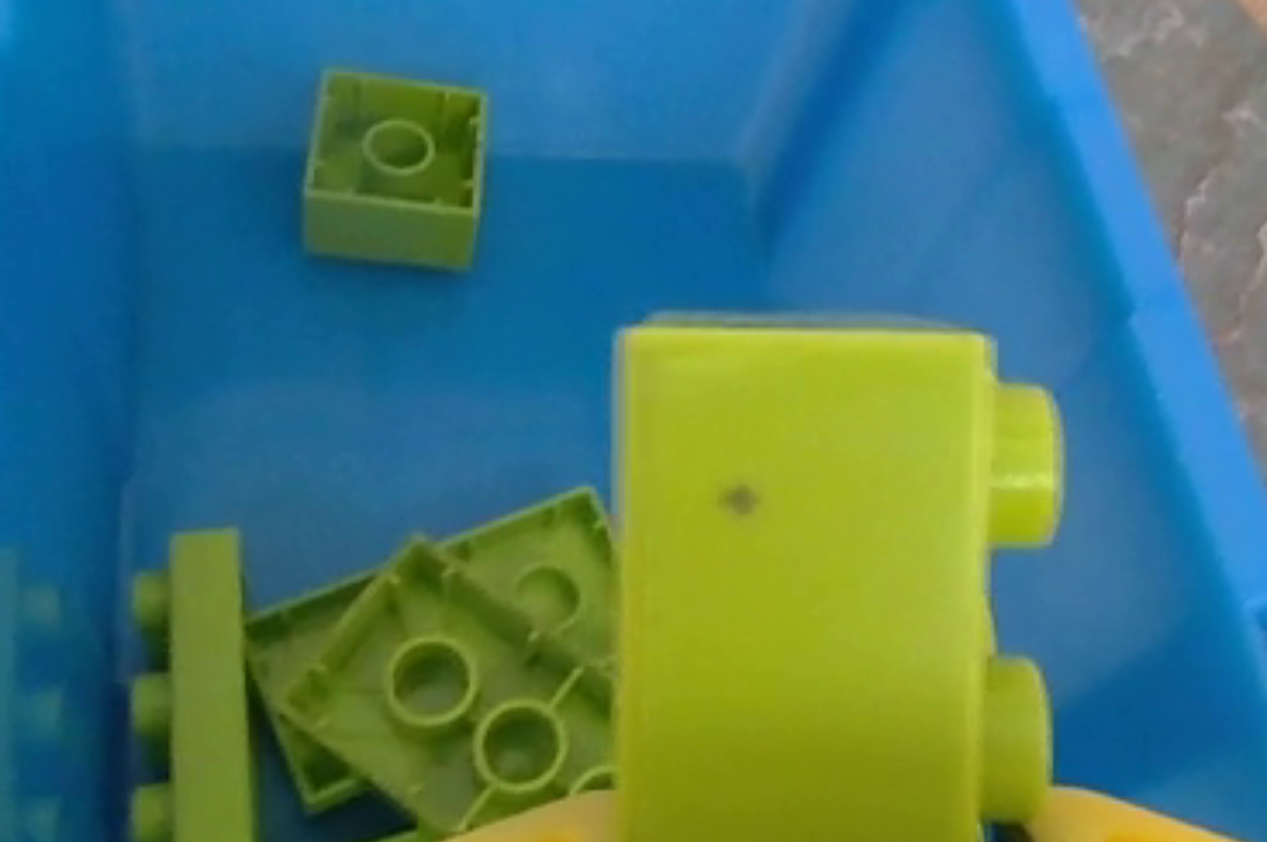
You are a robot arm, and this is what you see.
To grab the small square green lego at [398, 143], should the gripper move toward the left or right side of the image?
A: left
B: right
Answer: A: left
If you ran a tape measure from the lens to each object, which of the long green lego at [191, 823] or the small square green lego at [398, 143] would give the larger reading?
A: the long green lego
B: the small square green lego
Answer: B: the small square green lego
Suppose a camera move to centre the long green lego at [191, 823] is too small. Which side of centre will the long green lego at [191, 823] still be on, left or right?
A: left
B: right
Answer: A: left
